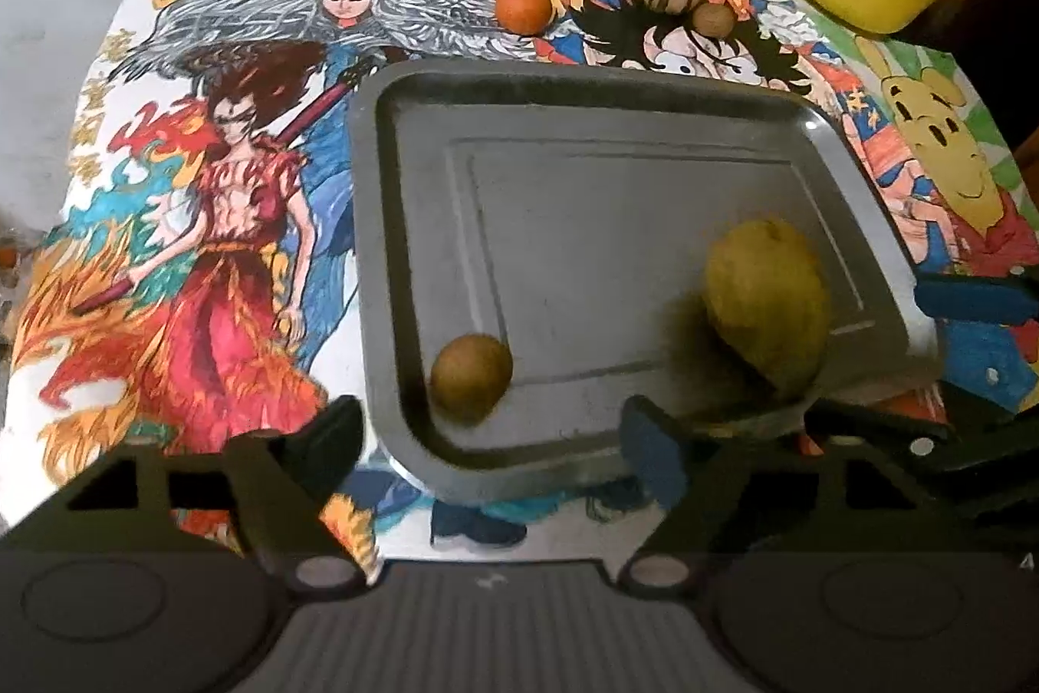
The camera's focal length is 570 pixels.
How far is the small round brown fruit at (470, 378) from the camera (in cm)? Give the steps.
Actual span ≈ 2.6 cm
Endpoints: (437, 355), (500, 398)
Span in the image = √((500 − 437)² + (398 − 355)²) = 76 px
Depth = focal length × actual span ÷ span in the image = 570 × 2.6 ÷ 76 = 19.5 cm
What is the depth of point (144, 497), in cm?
6.9
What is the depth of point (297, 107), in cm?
25.4
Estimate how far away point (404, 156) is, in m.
0.255
